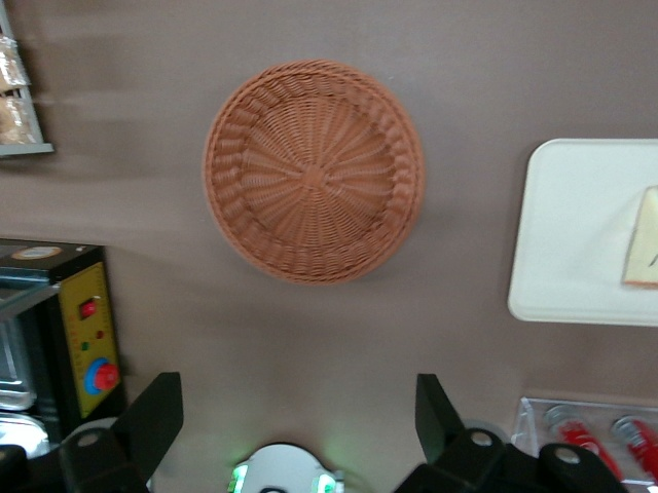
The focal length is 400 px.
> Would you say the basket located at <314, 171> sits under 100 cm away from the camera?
yes
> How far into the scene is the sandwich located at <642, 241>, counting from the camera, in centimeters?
around 55.4 cm
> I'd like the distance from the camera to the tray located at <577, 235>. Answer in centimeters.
around 56.1 cm
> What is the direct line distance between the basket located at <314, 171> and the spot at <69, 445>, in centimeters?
around 48.9 cm
